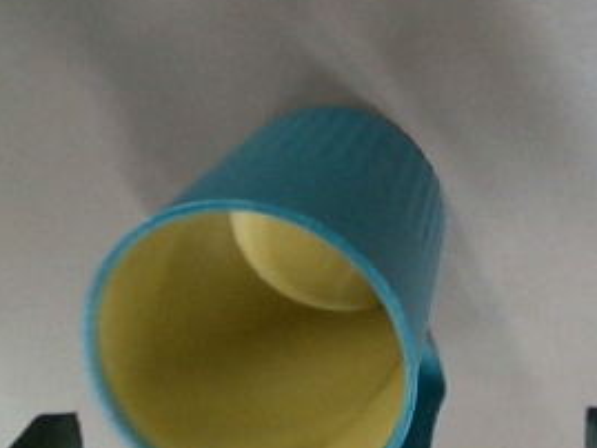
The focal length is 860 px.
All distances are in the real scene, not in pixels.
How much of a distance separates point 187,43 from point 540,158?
0.381 feet

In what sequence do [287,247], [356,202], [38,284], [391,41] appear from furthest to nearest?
[38,284]
[287,247]
[391,41]
[356,202]

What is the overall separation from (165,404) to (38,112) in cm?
11.8

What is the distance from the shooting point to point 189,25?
0.884ft

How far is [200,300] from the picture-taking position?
0.259m

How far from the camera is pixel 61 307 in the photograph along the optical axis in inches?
12.71

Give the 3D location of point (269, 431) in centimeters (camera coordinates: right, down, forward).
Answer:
(-0.7, 5.4, 23.6)

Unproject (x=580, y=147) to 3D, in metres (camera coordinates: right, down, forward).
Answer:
(0.085, -0.023, 0.251)

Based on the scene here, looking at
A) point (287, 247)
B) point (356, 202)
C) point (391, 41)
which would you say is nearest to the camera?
point (356, 202)

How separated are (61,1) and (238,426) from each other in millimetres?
144

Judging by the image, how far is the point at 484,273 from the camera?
0.275 metres

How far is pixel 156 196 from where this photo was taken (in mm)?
295

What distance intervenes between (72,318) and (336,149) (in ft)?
0.466

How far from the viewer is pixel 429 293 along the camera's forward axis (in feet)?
0.725

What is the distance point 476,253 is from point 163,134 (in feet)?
0.357

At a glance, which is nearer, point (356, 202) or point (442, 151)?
point (356, 202)

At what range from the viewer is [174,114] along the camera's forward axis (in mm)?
282

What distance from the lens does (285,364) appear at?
0.851 ft

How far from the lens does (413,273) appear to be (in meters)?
0.208

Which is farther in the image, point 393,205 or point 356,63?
point 356,63

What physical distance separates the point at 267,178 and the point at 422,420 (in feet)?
0.280

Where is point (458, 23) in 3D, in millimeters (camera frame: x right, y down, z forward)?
(47, -59, 247)
